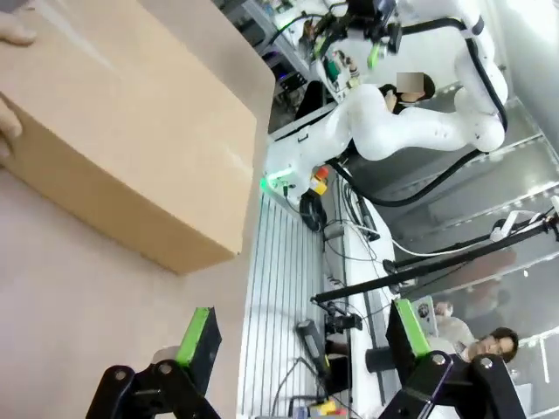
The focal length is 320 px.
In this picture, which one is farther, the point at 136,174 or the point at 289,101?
the point at 289,101

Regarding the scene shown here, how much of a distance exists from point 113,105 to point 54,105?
0.06m

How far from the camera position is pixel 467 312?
1.98 m

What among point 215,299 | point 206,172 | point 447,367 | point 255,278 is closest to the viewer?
point 447,367

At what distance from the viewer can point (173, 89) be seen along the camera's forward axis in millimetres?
339

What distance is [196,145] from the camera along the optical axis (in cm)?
34.5

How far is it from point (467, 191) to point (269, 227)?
241.3cm

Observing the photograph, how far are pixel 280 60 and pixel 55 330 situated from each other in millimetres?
2196

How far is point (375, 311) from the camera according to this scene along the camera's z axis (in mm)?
1019

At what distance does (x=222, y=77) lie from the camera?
642mm

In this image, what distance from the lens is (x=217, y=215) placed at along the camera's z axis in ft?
1.11

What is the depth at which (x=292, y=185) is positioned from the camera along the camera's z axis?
953 mm

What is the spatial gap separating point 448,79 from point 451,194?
135.9cm

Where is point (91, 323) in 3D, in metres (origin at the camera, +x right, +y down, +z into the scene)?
(-0.194, 0.113, 0.274)

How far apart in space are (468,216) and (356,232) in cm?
184.7

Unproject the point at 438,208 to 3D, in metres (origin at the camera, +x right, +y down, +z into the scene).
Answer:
(1.450, -0.055, 2.639)

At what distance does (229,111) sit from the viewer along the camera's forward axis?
0.42 meters

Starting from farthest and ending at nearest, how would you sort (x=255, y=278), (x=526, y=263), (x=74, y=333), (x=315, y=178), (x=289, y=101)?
(x=289, y=101) > (x=526, y=263) > (x=315, y=178) > (x=255, y=278) > (x=74, y=333)

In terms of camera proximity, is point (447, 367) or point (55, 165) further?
point (55, 165)

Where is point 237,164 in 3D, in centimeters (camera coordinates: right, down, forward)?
(-5.4, -6.3, 39.7)

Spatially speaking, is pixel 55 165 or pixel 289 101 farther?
pixel 289 101

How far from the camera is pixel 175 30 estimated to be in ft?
1.80

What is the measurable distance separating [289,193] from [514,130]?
9.145 ft
